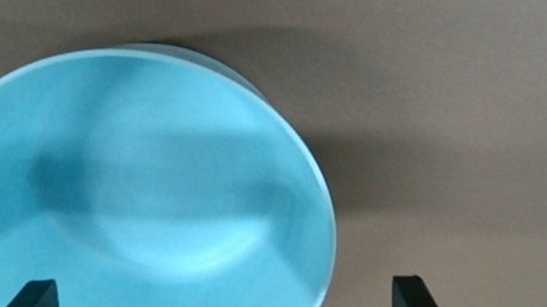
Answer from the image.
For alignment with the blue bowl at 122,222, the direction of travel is left.
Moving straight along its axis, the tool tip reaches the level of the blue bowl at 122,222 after 49 millimetres.
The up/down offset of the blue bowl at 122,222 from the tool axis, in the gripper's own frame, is 2 millimetres up.
